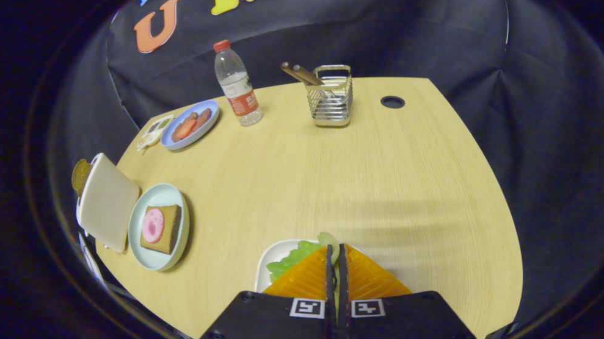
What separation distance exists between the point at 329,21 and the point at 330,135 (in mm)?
472

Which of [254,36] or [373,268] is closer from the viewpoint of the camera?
[373,268]

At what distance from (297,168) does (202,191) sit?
0.19 m

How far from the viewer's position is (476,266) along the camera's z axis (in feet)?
0.44

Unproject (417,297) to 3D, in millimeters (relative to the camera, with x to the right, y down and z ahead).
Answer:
(45, 66, 56)

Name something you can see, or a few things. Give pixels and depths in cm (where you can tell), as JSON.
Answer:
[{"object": "cream-coloured toaster", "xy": [106, 201]}, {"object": "pale wooden table", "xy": [335, 171], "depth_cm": 29.6}, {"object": "brown square bread slice", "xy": [161, 228]}]

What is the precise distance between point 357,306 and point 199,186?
14.06 inches

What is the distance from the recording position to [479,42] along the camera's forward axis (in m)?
0.30

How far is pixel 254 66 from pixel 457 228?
0.77m

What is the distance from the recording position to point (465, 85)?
0.48m

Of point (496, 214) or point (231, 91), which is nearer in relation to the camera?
point (496, 214)

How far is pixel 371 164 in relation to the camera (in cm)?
28.7

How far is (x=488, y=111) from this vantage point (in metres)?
0.47

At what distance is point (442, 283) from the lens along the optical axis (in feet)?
0.46

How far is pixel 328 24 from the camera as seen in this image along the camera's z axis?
0.45m

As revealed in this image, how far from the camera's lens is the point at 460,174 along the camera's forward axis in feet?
0.75

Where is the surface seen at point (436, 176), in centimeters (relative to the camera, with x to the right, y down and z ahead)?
(19.6, 1.4, 24.1)

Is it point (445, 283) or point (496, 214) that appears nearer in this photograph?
point (445, 283)
